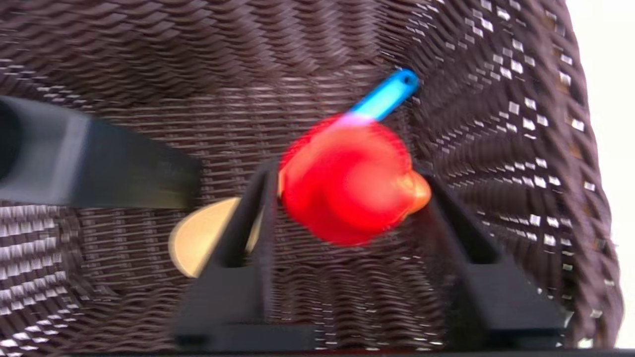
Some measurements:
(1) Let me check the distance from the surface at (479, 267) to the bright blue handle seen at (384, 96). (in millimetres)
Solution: Approx. 131 mm.
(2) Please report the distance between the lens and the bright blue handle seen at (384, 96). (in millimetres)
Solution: Approx. 193 mm.
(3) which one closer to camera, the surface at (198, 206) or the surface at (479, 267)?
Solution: The surface at (479, 267).
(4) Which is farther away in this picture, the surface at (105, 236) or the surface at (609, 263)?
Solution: The surface at (105, 236).
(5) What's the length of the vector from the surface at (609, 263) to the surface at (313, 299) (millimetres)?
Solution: Approx. 127 mm.
